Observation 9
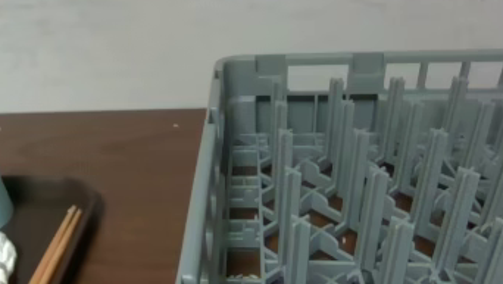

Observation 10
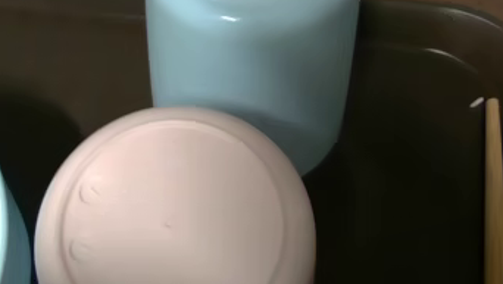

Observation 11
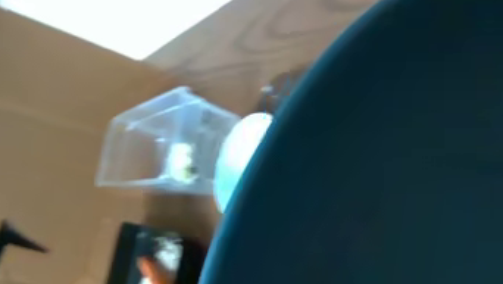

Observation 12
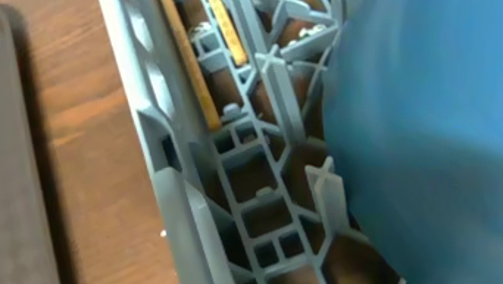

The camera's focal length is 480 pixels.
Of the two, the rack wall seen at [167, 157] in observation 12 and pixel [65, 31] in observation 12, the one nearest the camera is the rack wall seen at [167, 157] in observation 12.
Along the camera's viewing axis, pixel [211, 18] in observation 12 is 0.30 m out.
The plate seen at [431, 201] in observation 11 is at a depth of 0.14 m.
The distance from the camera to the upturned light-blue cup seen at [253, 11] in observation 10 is 0.12 m.
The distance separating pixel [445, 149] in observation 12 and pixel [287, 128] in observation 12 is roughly 0.09 m.
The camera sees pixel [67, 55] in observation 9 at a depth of 0.58 m.
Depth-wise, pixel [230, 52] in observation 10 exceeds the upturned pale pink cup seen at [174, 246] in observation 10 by 0.03 m.
